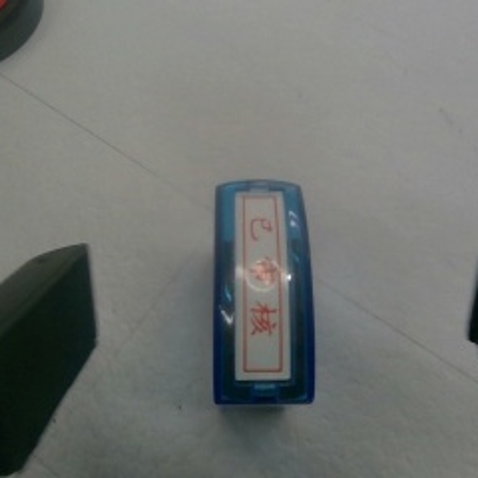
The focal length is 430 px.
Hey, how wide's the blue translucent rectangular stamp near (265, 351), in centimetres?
1.9 centimetres
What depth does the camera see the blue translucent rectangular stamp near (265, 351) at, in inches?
3.2 inches
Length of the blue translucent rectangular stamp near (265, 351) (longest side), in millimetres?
46 millimetres
